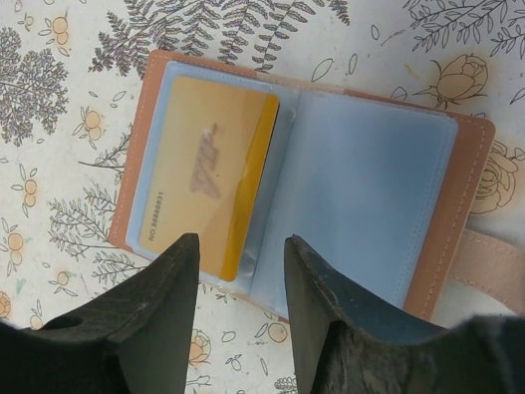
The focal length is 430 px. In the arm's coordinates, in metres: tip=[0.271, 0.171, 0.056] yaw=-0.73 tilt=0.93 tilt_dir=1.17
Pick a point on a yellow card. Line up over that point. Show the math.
Yellow card: at (210, 184)
Going straight down, the gripper lands at: (278, 235)
Offset right in the image: about -0.032 m
Offset up in the image: about 0.022 m
Image right, in the arm's axes = (cos(yaw), sin(yaw)) = (cos(-0.73), sin(-0.73)) = (0.745, -0.667)
Image up, in the arm's axes = (-sin(yaw), cos(yaw)) = (0.667, 0.745)
Move = offset right * image right + offset up * image up = -0.032 * (0.745, -0.667) + 0.022 * (0.667, 0.745) = (-0.009, 0.038) m
Target = tip + move = (0.271, 0.171) + (-0.009, 0.038) = (0.262, 0.209) m
Distance to move = sqrt((-0.009)^2 + 0.038^2) = 0.039 m
Lined up before the move (within 0.02 m)? 0.039 >= 0.02, so no
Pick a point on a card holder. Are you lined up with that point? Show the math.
Card holder: at (375, 179)
Going straight down, the gripper lands at: (278, 235)
Offset right in the image: about 0.040 m
Offset up in the image: about 0.024 m
Image right, in the arm's axes = (cos(yaw), sin(yaw)) = (cos(-0.73), sin(-0.73)) = (0.745, -0.667)
Image up, in the arm's axes = (-sin(yaw), cos(yaw)) = (0.667, 0.745)
Move = offset right * image right + offset up * image up = 0.040 * (0.745, -0.667) + 0.024 * (0.667, 0.745) = (0.046, -0.009) m
Target = tip + move = (0.271, 0.171) + (0.046, -0.009) = (0.317, 0.162) m
Distance to move = sqrt(0.046^2 + (-0.009)^2) = 0.047 m
Lined up (within 0.02 m)? 0.047 >= 0.02, so no
